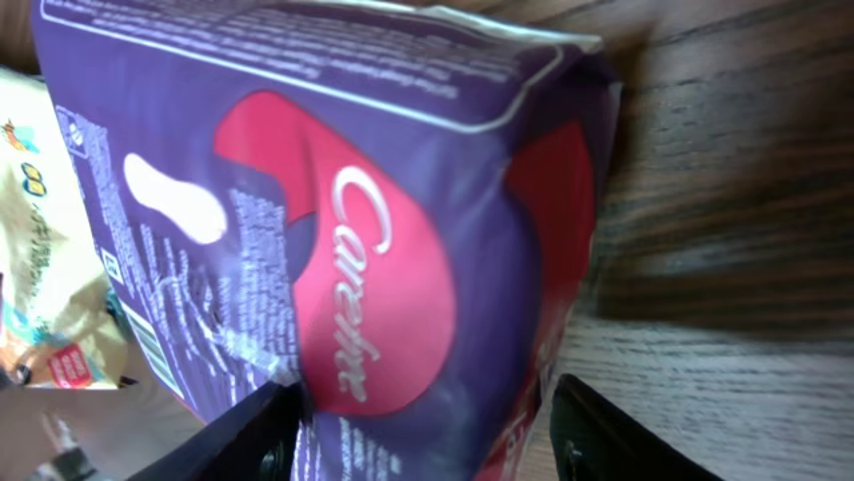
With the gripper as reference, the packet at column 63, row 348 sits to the left.
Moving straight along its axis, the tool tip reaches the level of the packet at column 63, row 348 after 5.7 inches.
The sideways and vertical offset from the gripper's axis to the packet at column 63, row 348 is 9.0 inches left and 4.1 inches down.
